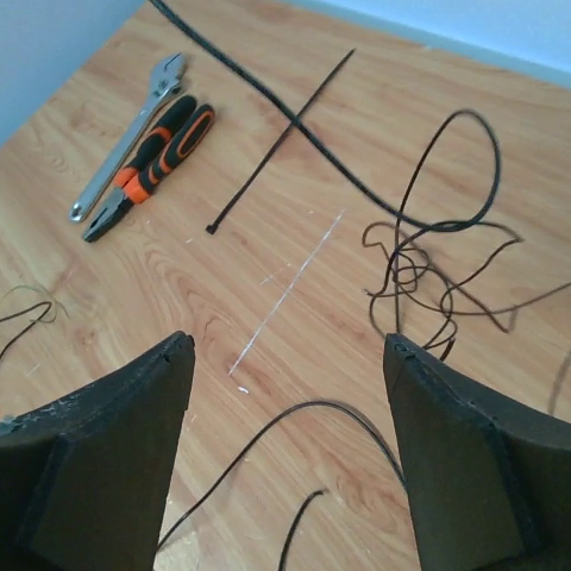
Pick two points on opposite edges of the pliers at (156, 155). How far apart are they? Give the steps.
True size ≈ 19.1 cm
Edges: (83, 233), (205, 104)
Size in pixels = √((205 − 83)² + (233 − 104)²) = 178 px
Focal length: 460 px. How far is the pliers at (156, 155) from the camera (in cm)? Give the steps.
Depth = focal length × true size ÷ size in pixels = 460 × 19.1 ÷ 178 = 49.4 cm
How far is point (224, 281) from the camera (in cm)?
41.3
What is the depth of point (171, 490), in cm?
34.6
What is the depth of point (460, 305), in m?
0.326
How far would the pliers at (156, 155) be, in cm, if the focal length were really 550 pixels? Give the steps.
Depth = focal length × true size ÷ size in pixels = 550 × 19.1 ÷ 178 = 59.0 cm
